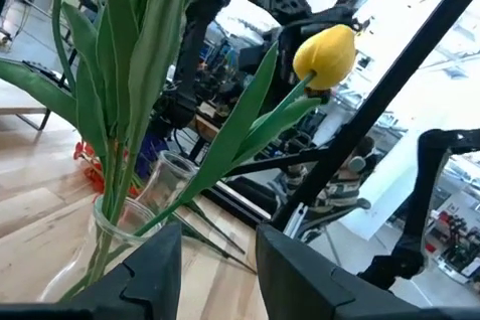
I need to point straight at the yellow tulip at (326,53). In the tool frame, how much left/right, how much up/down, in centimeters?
6.9 centimeters to the right / 6.2 centimeters up.
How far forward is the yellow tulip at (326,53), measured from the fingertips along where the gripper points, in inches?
About 4.4 inches.
